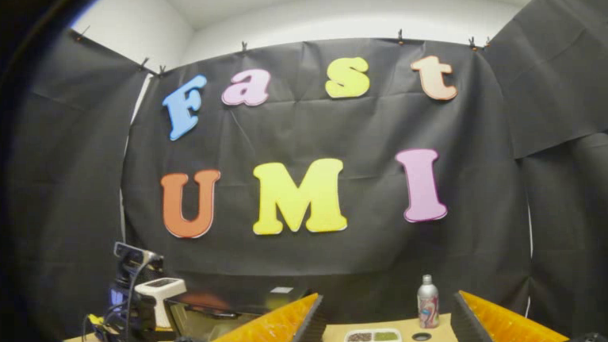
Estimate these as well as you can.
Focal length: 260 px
Prompt: Where along the depth axis is the bottle at [427, 301], counting from the camera?
Response: 64.8 cm from the camera.

Prompt: Is the distance from the camera to the surface at [524, 259] smaller than the distance from the camera to the surface at [578, 234]? True or false?
Response: False

Prompt: Work out how far the divided tray at [372, 341] is from the camera's viewpoint.
Response: Roughly 60.3 cm from the viewpoint.

Prompt: Guess how far the surface at [503, 44] is from the lens.
Response: 93.5 cm or so.

Prompt: Say how far the divided tray at [372, 341] is from the surface at [462, 63].
Response: The distance is about 154.9 cm.

Prompt: Estimate the distance from the camera to the surface at [524, 278].
Response: Around 73.7 cm.

Prompt: Distance of the surface at [464, 208] from the lens?
Response: Close to 91.2 cm.

